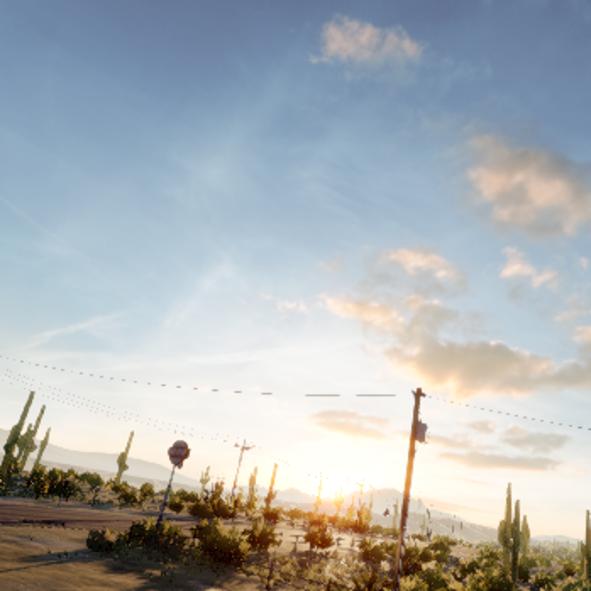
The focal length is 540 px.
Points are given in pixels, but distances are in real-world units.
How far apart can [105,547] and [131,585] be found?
5.22m

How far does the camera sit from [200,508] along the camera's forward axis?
5070 cm

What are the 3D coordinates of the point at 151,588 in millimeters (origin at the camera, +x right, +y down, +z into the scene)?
(-4205, 8842, 16242)

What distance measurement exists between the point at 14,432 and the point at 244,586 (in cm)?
3636

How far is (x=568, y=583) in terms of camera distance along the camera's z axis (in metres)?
40.6

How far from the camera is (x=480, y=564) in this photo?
40.7m

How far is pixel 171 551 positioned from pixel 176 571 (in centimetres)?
236

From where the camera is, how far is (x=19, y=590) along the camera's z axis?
1307cm

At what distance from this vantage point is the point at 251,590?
63.9 ft

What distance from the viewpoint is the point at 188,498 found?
75.1m

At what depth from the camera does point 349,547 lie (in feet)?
165

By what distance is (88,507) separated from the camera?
40.4m

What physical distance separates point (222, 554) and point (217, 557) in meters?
1.98

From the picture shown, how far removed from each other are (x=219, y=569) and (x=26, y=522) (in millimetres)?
9329

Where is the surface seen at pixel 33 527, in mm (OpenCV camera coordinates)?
(-11259, 10245, 24023)

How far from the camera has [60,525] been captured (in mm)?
25357

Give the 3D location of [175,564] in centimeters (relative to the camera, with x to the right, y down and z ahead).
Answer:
(-467, 1086, 2165)
